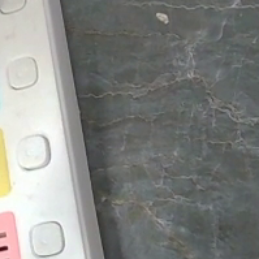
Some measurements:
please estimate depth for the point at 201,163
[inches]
approximately 10.1 inches
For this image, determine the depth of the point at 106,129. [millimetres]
approximately 271 millimetres
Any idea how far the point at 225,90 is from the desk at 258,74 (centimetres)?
approximately 1.8 centimetres
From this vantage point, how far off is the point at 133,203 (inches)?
approximately 10.1 inches
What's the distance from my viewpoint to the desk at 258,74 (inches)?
approximately 10.3 inches
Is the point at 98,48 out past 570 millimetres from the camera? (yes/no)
no
